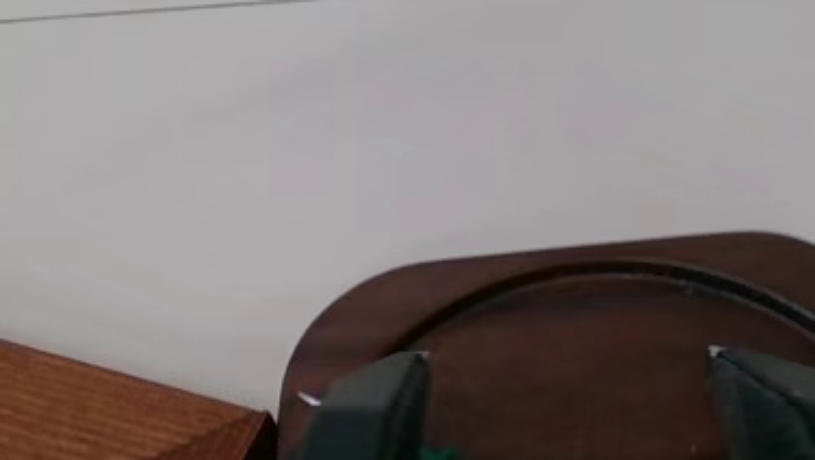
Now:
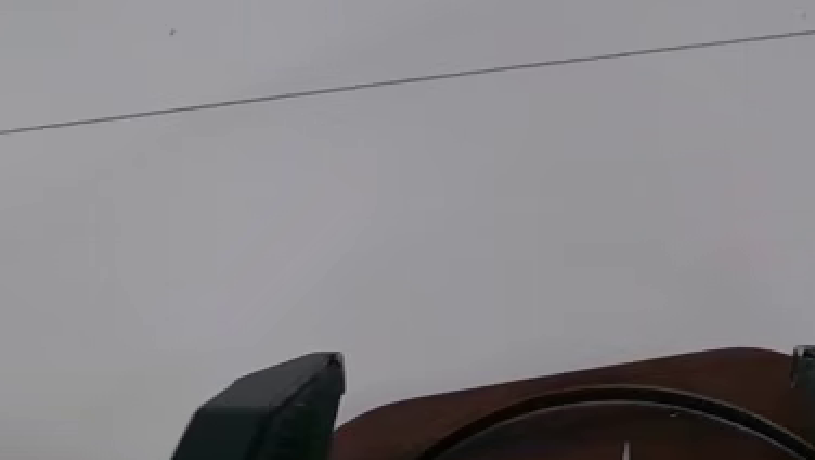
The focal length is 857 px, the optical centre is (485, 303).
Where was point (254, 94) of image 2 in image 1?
out of view
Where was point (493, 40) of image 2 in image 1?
out of view
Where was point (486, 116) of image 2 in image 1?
[517, 23]
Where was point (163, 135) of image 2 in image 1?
[199, 25]
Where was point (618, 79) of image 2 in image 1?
out of view
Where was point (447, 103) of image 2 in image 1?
[480, 10]
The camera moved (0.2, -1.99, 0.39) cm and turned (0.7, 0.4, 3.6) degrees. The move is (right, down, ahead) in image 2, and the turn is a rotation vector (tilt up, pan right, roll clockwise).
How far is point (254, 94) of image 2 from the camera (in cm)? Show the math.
Same point in image 1: out of view, so can't triangulate
Depth ~ 20.6 cm
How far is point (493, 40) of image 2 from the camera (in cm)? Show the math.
Same point in image 1: out of view, so can't triangulate
Depth ~ 21.0 cm
